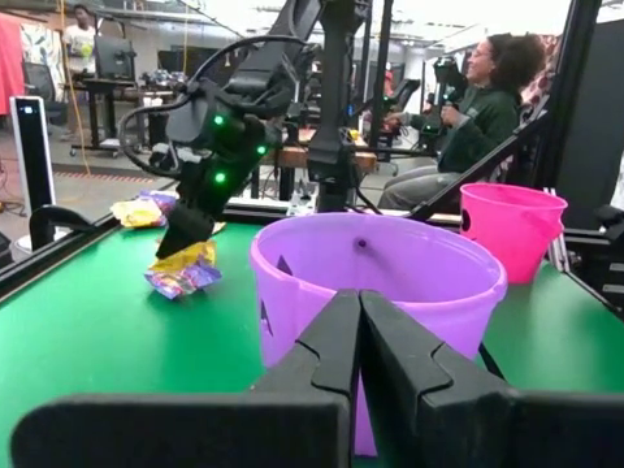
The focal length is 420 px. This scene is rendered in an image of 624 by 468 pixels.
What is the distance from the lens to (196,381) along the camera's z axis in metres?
0.36

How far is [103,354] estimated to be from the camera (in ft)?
1.28

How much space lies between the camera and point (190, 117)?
45.2cm

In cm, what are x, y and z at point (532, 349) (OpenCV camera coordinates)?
(23.3, 12.2, 43.4)

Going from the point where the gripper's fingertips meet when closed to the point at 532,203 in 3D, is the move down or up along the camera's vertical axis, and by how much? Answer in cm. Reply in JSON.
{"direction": "up", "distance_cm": 6.4}

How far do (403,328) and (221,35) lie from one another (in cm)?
481.3

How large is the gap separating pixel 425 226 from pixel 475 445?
0.33 metres

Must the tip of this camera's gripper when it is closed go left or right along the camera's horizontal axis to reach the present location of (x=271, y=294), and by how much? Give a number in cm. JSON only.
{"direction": "left", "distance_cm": 3.8}

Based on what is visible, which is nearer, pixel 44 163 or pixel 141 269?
pixel 141 269

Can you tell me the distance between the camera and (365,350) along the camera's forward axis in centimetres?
8.9

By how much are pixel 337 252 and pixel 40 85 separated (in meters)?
4.29

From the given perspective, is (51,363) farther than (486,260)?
Yes

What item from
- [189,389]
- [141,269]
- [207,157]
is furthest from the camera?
[141,269]

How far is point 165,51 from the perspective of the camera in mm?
4498

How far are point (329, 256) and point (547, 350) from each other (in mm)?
260

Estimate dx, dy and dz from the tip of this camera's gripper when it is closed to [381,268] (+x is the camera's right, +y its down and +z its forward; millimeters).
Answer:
(51, 12, 275)

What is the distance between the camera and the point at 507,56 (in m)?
1.99

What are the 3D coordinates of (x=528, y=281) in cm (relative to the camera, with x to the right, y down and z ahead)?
(31.2, 6.9, 59.5)

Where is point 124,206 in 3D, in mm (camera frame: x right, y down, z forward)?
(-320, -48, 727)

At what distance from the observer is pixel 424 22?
369.0 cm

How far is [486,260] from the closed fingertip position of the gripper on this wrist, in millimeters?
228

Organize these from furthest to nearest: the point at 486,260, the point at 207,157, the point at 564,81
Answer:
the point at 564,81
the point at 207,157
the point at 486,260

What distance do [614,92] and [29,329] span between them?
3.87 meters

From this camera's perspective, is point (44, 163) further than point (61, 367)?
Yes

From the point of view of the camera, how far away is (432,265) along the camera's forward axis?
0.36 metres

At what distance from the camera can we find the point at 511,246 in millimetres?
547

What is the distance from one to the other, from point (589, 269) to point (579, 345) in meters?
0.39
